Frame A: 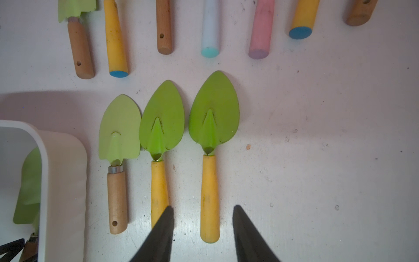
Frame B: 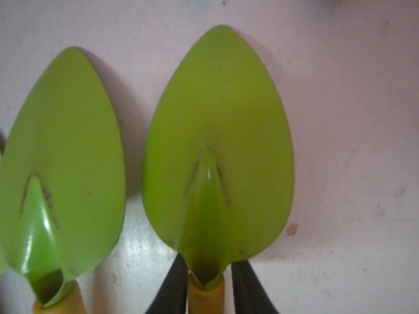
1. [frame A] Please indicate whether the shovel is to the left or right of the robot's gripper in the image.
left
